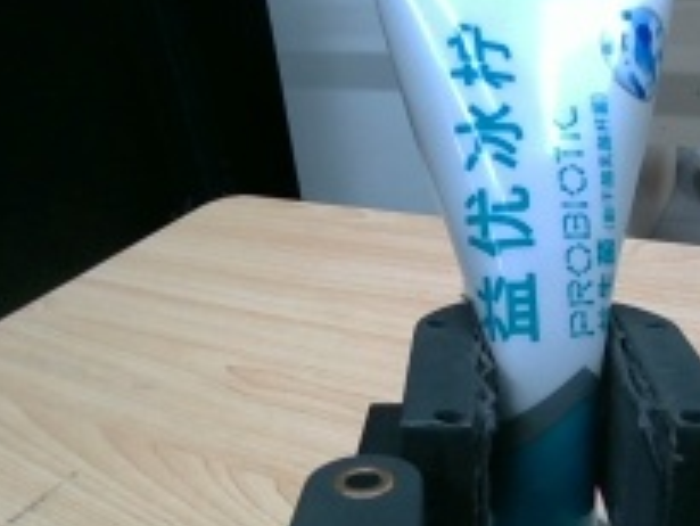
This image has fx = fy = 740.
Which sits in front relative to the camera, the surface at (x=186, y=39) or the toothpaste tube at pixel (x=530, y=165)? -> the toothpaste tube at pixel (x=530, y=165)
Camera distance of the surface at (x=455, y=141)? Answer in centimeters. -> 8.7 cm
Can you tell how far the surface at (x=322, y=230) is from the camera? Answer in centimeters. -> 49.9 cm
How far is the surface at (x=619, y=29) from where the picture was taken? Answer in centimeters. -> 8.2 cm
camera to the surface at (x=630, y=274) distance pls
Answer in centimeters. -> 38.0 cm
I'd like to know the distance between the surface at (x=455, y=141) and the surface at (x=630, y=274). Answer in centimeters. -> 32.5 cm
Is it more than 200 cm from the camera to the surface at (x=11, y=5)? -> no
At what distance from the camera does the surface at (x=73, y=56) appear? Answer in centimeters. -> 140.8 cm
